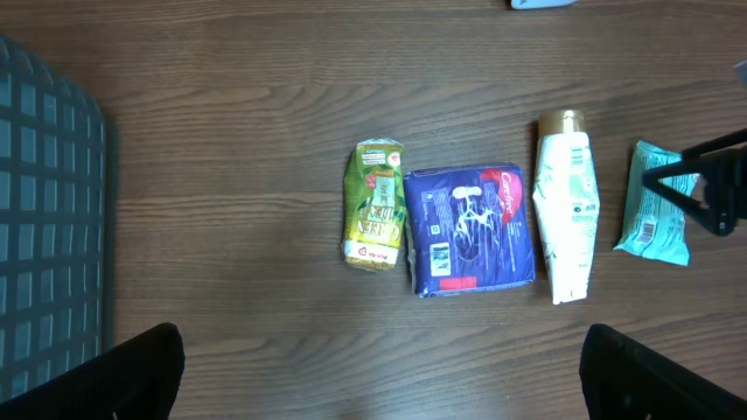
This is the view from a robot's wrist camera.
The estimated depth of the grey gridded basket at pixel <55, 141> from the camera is 308 mm.
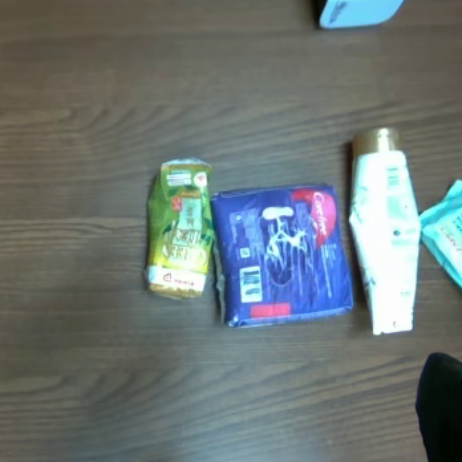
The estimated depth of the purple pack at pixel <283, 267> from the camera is 402 mm.
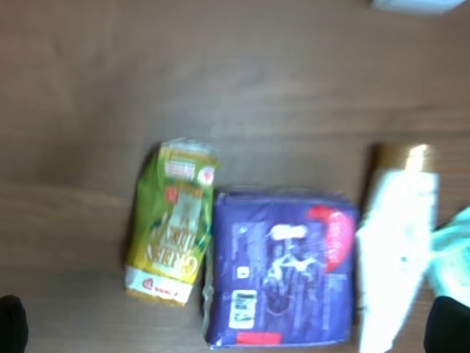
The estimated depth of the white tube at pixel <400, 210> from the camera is 346 mm.
